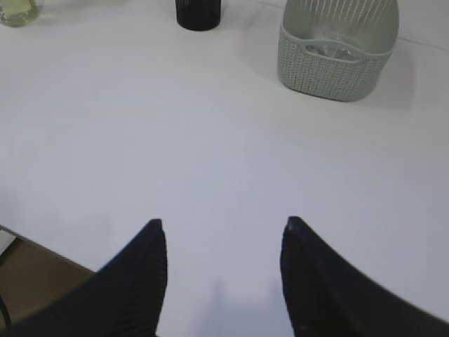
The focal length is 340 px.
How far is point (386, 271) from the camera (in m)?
0.344
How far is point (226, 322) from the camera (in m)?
0.308
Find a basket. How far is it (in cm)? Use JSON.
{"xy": [340, 45], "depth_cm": 42.4}
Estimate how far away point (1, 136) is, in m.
0.431
